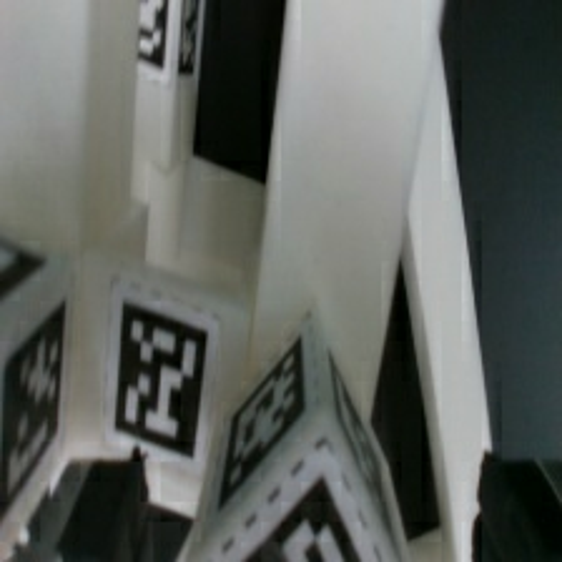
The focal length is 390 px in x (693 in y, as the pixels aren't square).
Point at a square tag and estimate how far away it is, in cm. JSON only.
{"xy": [161, 352], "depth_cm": 9.6}
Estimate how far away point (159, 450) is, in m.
0.101
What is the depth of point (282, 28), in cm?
17.9
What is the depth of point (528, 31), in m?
0.178
